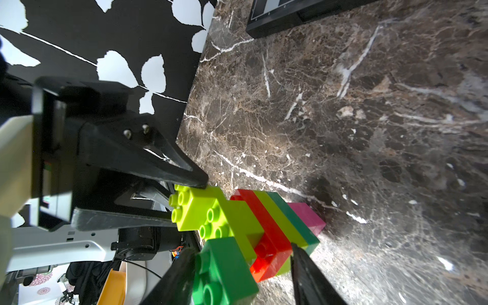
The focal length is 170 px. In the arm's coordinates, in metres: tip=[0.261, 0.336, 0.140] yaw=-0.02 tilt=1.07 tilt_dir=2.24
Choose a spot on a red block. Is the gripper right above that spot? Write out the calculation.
Red block: at (273, 247)
Spot straight below the gripper: (242, 254)
Offset right in the picture ≈ -0.004 m
Offset up in the picture ≈ -0.001 m
Picture right, in the arm's axes = (cos(yaw), sin(yaw)) = (cos(-0.02), sin(-0.02)) = (1.000, -0.020)
Picture up, in the arm's axes = (-sin(yaw), cos(yaw)) = (0.020, 1.000)
Move = offset right × picture right + offset up × picture up = -0.004 × (1.000, -0.020) + (-0.001) × (0.020, 1.000) = (-0.004, -0.001) m
New position = tip + move = (0.261, 0.336) + (-0.004, -0.001) = (0.257, 0.335) m
Length of the move = √((-0.004)² + (-0.001)²) = 0.004 m
Lined up (within 0.02 m)? 0.004 < 0.02, so yes
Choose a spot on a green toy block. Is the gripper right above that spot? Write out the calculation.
Green toy block: at (224, 284)
Spot straight below the gripper: (242, 254)
Offset right in the picture ≈ 0.005 m (measured in the arm's xy plane; from this camera angle, the point appears left of the landing spot)
Offset up in the picture ≈ -0.009 m
Picture right, in the arm's axes = (cos(yaw), sin(yaw)) = (cos(-0.02), sin(-0.02)) = (1.000, -0.020)
Picture up, in the arm's axes = (-sin(yaw), cos(yaw)) = (0.020, 1.000)
Move = offset right × picture right + offset up × picture up = 0.005 × (1.000, -0.020) + (-0.009) × (0.020, 1.000) = (0.005, -0.009) m
New position = tip + move = (0.261, 0.336) + (0.005, -0.009) = (0.266, 0.327) m
Length of the move = √(0.005² + (-0.009)²) = 0.010 m
Lined up (within 0.02 m)? 0.010 < 0.02, so yes
